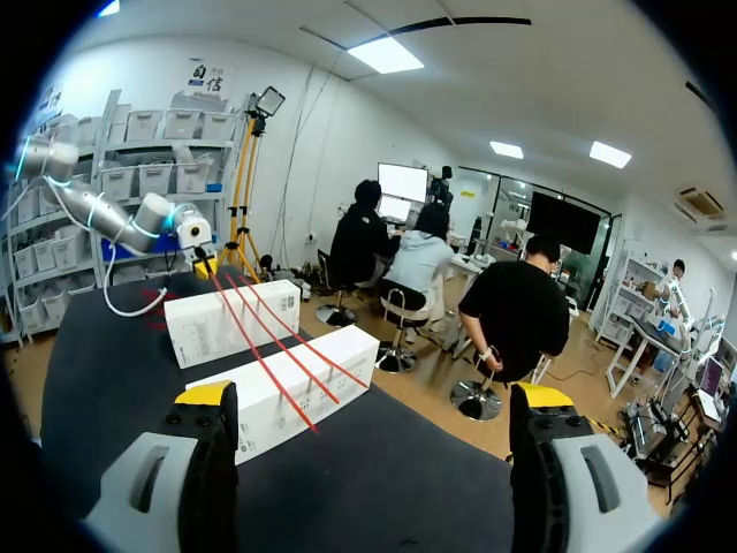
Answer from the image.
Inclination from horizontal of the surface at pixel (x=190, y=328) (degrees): 90
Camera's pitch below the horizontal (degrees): 19
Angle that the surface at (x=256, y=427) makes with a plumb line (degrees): 1
